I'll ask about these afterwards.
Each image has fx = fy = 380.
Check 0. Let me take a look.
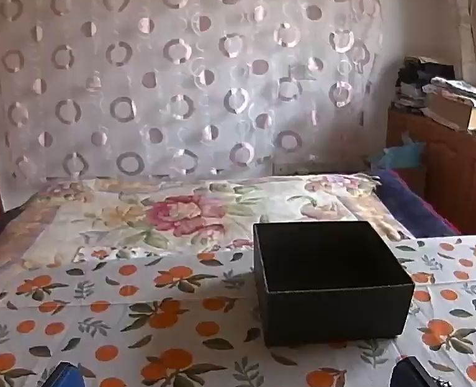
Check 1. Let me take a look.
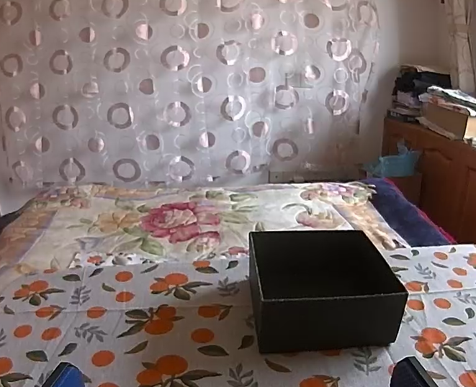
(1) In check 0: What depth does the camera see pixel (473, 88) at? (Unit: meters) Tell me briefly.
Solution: Maybe 1.68 meters.
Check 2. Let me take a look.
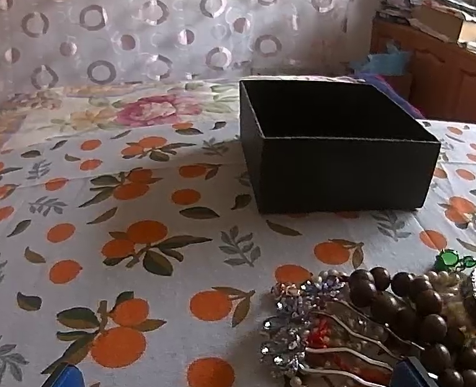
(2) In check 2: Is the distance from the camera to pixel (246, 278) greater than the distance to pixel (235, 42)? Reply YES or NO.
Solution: NO
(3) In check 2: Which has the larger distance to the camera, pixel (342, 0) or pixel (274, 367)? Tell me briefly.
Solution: Pixel (342, 0).
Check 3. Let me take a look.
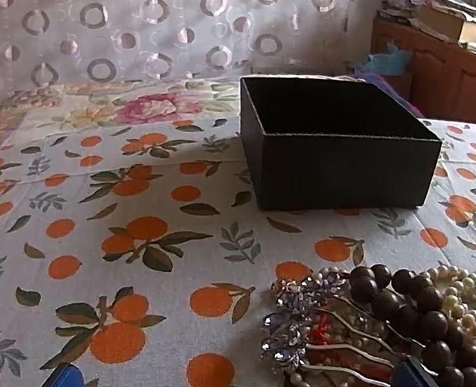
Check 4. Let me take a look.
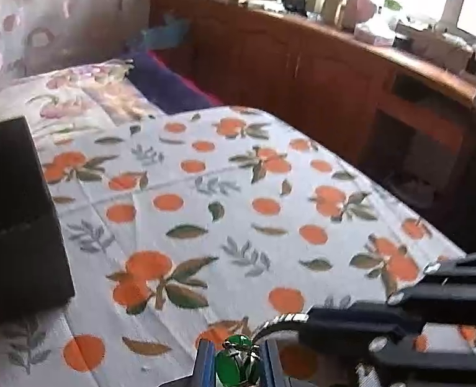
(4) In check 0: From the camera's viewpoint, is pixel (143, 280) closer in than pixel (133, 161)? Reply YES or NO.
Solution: YES
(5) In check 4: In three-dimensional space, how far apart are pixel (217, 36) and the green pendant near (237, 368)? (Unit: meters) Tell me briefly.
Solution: Estimated: 1.80 meters.
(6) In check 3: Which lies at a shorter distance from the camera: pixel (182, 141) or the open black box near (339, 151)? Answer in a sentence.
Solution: The open black box near (339, 151) is closer to the camera.
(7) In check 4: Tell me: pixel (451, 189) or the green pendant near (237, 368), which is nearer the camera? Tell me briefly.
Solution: The green pendant near (237, 368), by the look of it.
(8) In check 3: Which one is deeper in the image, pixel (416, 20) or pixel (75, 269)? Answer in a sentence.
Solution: Pixel (416, 20) is further away.
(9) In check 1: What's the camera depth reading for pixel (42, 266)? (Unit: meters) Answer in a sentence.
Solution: It's 0.88 meters away.
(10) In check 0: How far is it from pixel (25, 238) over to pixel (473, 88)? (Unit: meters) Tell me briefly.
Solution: approx 2.09 meters
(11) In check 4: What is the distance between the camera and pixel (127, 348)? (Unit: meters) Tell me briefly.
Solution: Looks like 0.17 meters.
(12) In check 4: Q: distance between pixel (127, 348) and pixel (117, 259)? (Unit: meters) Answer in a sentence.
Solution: It's about 0.06 meters.
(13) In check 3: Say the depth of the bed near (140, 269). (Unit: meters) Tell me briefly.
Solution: Around 0.21 meters.
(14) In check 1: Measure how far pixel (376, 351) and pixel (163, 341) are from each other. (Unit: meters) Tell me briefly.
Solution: About 0.19 meters apart.
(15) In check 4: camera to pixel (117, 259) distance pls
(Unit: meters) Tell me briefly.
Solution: Around 0.22 meters.
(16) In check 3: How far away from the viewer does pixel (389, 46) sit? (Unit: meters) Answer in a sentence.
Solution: The camera is 1.97 meters from pixel (389, 46).
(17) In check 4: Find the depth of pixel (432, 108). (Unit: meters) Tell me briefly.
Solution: Approximately 1.10 meters.
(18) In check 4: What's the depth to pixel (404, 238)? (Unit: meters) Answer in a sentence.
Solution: Pixel (404, 238) sits about 0.28 meters away.
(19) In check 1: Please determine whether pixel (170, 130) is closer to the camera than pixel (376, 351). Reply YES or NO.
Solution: NO
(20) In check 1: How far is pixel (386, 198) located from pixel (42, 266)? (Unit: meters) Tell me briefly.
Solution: About 1.22 meters.
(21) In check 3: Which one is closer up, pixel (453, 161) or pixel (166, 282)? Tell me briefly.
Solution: pixel (166, 282)
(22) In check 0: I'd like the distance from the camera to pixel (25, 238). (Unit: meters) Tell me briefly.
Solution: Close to 0.98 meters.
